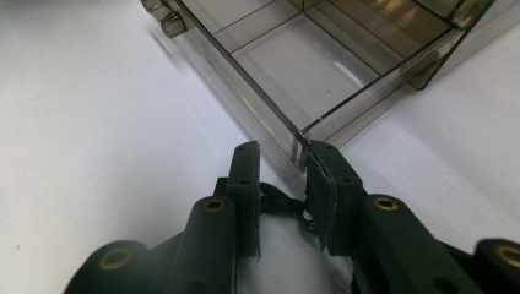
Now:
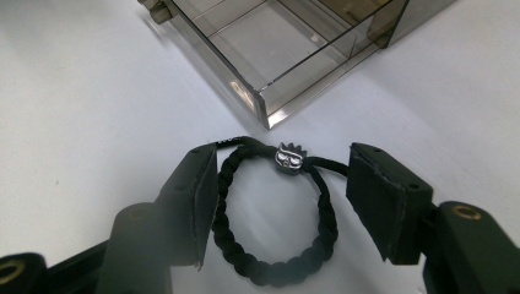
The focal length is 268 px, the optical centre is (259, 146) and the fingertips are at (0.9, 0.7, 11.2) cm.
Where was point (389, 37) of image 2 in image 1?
[428, 78]
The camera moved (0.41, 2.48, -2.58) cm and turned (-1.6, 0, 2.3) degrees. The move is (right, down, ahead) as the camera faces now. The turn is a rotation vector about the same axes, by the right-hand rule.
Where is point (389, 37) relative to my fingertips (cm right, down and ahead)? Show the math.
Match in image 1: (428, 78)
Lens distortion: small
Without the rotation = (428, 78) rotated by (1.6, 0, -2.3) degrees = (426, 63)
Disparity in x = 426 - 389 = 37 px
Pixels from centre = 426 - 259 = 167 px
Depth = (focal length * move right - pixels from centre * move ahead) / disparity = (268 * 0.41 - 167 * (-2.58)) / 37 = (109.88 - (-430.86)) / 37 = 540.74 / 37 = 14.6 cm
Right of the camera = (x - centre x) * depth / focal length = (389 - 259) * 14.6 / 268 = 7.1 cm
Down from the camera = (y - centre y) * depth / focal length = (37 - 146) * 14.6 / 268 = -5.9 cm
From the fingertips = (right, down, depth) - fingertips = (7.1, -5.9, 14.6) - (0.9, 0.7, 11.2) = (6.2, -6.6, 3.4) cm
Would closing now pinch that exact spot? no
